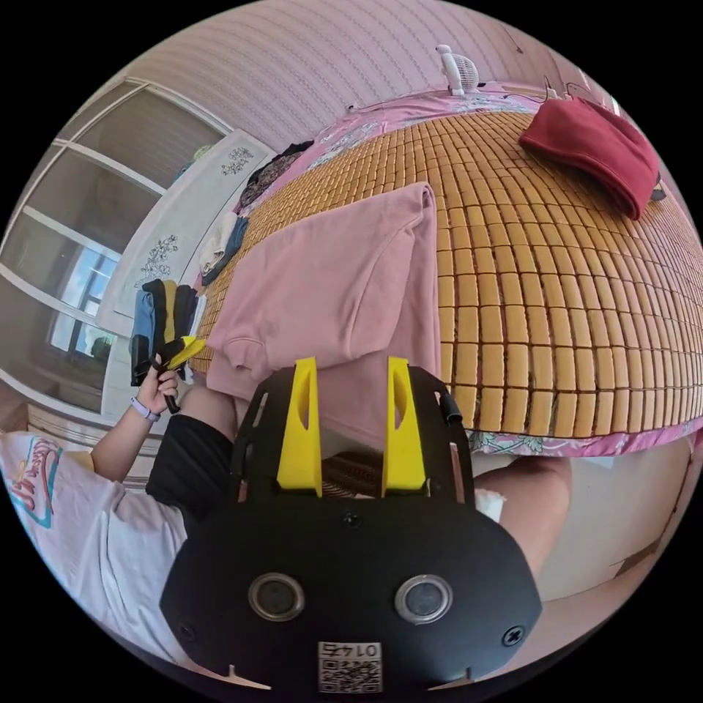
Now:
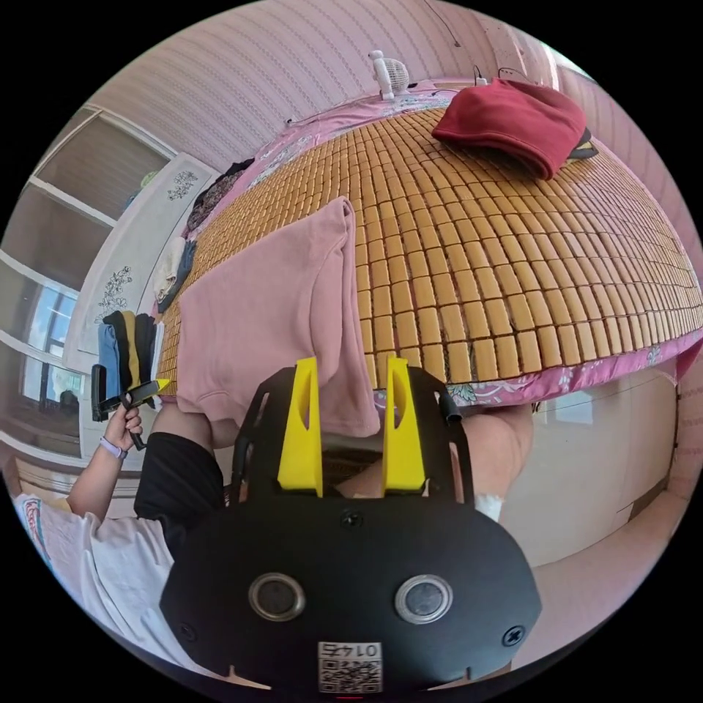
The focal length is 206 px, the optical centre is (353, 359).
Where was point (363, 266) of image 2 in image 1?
[447, 278]
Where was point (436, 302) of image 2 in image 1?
[527, 338]
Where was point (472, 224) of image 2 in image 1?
[567, 254]
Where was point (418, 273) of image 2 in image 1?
[510, 299]
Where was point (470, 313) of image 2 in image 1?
[560, 358]
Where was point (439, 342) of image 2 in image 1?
[523, 386]
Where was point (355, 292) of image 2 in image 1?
[436, 306]
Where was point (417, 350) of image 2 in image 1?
[500, 390]
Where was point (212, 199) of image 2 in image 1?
[268, 177]
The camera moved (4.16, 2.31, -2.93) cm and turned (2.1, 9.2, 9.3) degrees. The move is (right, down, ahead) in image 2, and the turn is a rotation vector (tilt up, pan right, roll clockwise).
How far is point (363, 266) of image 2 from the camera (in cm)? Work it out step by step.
Match in image 1: (447, 278)
Lens distortion: too large to triangulate
Depth by eye: about 24.8 cm
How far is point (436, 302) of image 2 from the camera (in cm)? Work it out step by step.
Match in image 1: (527, 338)
Lens distortion: too large to triangulate
Depth by eye: about 20.1 cm
